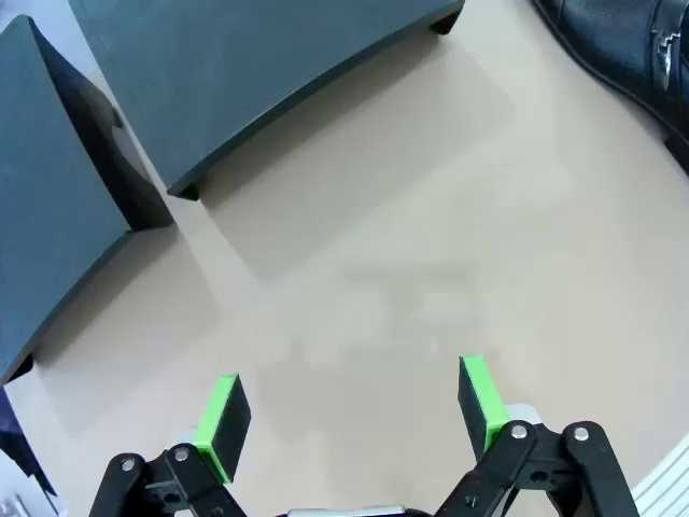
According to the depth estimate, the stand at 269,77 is 201 millimeters from the camera.
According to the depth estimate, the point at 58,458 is 277 millimeters from the camera.
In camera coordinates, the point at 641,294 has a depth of 218 millimeters.
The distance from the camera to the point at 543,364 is 226 millimeters.
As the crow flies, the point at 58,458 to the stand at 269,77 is 389 millimeters.
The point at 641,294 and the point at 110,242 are 350 millimeters apart.
